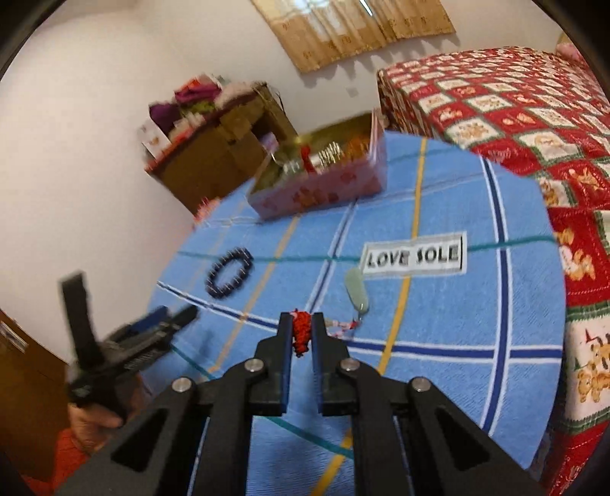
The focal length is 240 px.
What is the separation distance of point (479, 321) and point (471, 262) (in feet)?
0.153

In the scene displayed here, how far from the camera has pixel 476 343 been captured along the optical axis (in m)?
0.104

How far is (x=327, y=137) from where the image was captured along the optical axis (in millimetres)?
362

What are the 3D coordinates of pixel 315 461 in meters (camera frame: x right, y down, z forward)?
(0.011, 0.127, 0.108)

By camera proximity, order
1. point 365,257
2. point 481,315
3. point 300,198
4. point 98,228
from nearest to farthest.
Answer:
point 481,315
point 365,257
point 300,198
point 98,228

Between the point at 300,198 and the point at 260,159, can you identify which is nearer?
the point at 300,198

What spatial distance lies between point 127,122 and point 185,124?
18.21 inches

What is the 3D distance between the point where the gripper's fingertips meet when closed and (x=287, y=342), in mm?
39

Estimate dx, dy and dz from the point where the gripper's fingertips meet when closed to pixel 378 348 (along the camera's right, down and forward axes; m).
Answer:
(0.055, 0.024, 0.018)

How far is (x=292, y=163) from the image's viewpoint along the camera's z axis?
413 mm

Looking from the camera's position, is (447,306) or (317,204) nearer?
(447,306)

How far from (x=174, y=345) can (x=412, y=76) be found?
0.970 m

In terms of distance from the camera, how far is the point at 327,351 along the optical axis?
8.5cm

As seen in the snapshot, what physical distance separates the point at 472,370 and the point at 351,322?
9.9cm

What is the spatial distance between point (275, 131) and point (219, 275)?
1772 mm

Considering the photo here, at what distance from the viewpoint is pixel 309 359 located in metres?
0.171

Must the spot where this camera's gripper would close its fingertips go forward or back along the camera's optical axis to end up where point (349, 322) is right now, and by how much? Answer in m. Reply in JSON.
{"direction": "forward", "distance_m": 0.048}

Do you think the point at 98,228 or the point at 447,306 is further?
the point at 98,228

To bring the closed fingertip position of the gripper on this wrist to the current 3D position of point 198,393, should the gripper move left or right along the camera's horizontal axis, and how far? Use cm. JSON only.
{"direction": "left", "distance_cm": 3.4}

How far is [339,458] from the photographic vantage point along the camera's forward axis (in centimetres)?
10.3

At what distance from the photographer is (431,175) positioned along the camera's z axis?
208 mm

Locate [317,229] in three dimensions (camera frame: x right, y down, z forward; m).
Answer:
(0.022, -0.036, 0.271)

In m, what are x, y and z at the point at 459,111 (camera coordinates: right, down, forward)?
(0.299, -0.276, 0.286)

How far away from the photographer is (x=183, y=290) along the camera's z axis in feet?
1.154

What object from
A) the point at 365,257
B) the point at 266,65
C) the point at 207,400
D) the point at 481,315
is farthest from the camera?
the point at 266,65

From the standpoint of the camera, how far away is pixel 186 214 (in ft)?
4.768

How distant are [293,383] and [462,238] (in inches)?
6.86
